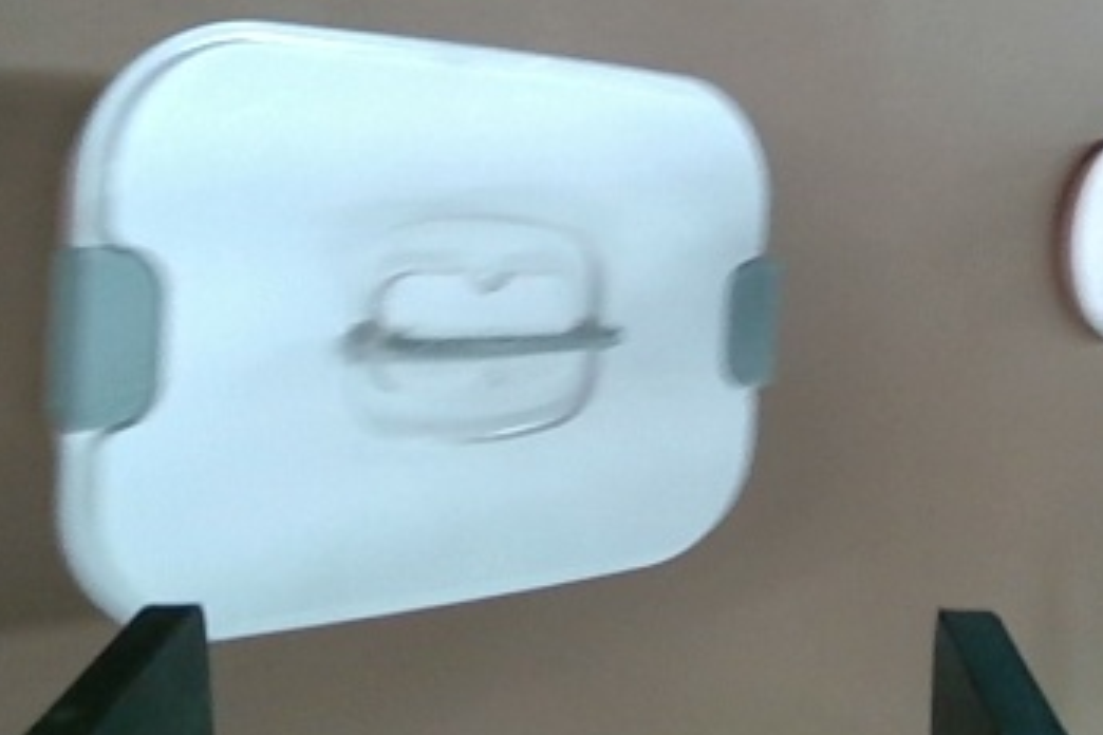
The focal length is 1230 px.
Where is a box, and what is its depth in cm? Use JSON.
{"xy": [261, 169], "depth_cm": 46.3}
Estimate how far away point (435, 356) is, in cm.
51.2
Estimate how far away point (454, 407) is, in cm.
52.0
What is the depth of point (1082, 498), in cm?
107.7
